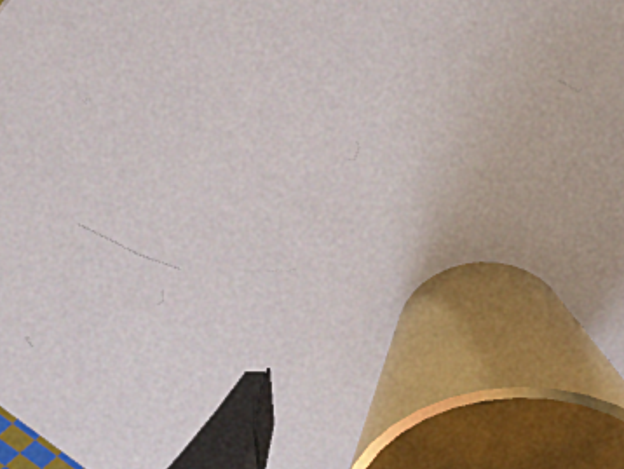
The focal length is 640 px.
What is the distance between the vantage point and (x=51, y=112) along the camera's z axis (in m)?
0.218

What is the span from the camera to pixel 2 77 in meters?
0.215

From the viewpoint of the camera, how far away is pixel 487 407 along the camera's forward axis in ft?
0.795

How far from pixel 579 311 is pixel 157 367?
0.536 ft

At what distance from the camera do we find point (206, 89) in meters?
0.207

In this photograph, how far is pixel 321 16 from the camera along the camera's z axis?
192mm

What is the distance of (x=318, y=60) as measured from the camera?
198mm

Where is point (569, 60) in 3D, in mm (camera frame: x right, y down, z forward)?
(78, -53, 187)

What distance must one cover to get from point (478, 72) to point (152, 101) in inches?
4.15

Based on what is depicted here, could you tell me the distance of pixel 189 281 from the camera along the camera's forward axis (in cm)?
24.1

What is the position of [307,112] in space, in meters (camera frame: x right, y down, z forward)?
(-0.001, -0.040, 0.206)

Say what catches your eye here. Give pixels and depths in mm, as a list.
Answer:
- cup [509,443]: 227 mm

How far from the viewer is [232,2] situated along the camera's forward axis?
0.635ft

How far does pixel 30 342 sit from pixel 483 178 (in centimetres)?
18.8
